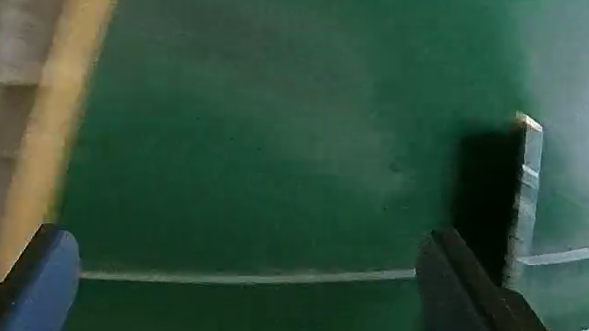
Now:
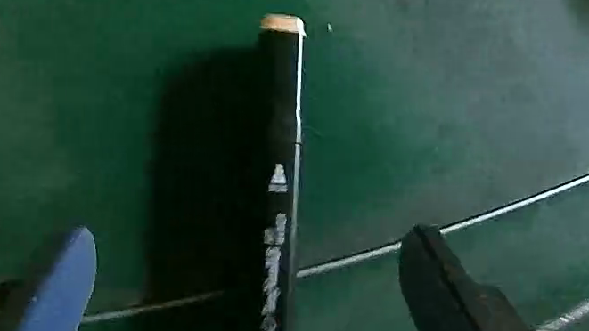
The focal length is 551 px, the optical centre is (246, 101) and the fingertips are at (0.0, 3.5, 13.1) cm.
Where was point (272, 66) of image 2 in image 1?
[519, 144]
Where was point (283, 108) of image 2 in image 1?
[523, 169]
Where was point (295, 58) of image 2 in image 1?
[529, 142]
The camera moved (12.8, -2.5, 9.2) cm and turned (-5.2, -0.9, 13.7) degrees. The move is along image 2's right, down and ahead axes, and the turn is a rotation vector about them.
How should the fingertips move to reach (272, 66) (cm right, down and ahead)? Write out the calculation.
In image 1: (519, 144)
Lens distortion: too large to triangulate
Estimated depth ≈ 15.0 cm
Right of the camera = (x - centre x) * depth / focal length = (272 - 246) * 15.0 / 551 = 0.7 cm
Down from the camera = (y - centre y) * depth / focal length = (66 - 101) * 15.0 / 551 = -1.0 cm
From the fingertips = (right, down, depth) - fingertips = (0.7, -1.0, 15.0) - (0.0, 3.5, 13.1) = (0.7, -4.5, 1.9) cm
Between the fingers? no
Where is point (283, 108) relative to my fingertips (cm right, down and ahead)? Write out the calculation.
In image 1: (523, 169)
Lens distortion: too large to triangulate
Estimated depth ≈ 14.6 cm
Right of the camera = (x - centre x) * depth / focal length = (283 - 246) * 14.6 / 551 = 1.0 cm
Down from the camera = (y - centre y) * depth / focal length = (108 - 101) * 14.6 / 551 = 0.2 cm
From the fingertips = (right, down, depth) - fingertips = (1.0, 0.2, 14.6) - (0.0, 3.5, 13.1) = (1.0, -3.3, 1.5) cm
Between the fingers? no
